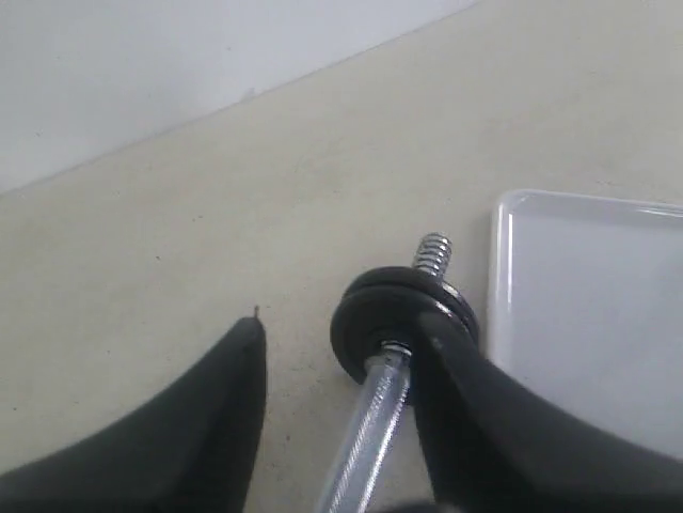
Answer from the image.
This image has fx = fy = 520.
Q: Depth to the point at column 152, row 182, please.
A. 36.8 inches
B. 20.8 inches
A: B. 20.8 inches
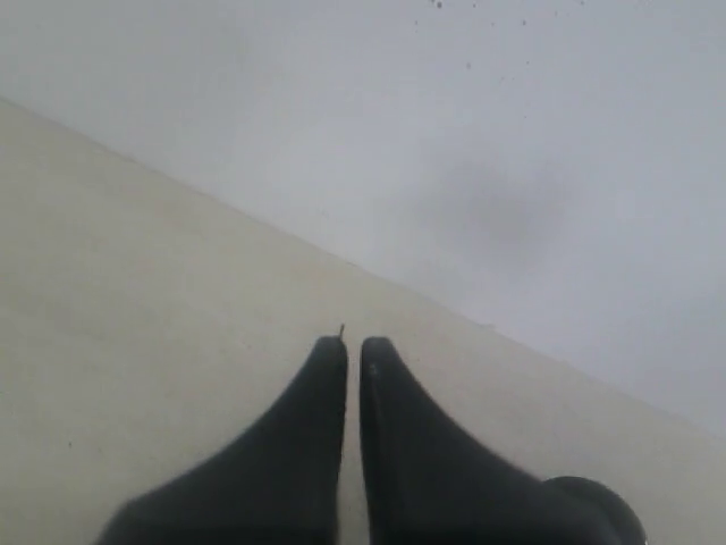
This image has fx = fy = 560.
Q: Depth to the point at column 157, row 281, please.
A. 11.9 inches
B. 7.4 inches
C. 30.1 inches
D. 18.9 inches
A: D. 18.9 inches
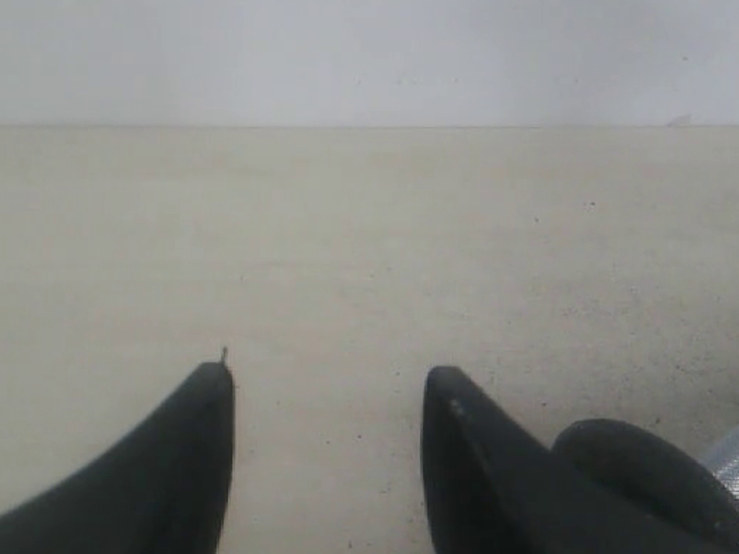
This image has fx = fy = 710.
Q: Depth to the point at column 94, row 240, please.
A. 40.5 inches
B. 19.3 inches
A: B. 19.3 inches
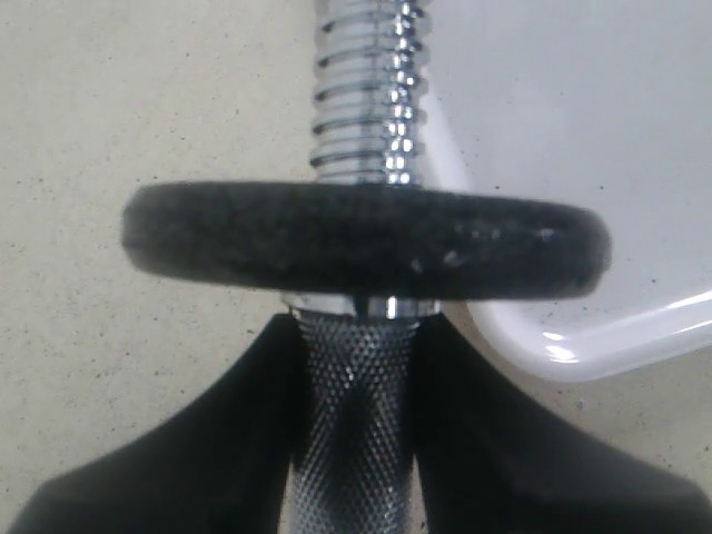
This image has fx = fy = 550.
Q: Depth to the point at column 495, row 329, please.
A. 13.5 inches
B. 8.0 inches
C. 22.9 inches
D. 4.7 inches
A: B. 8.0 inches
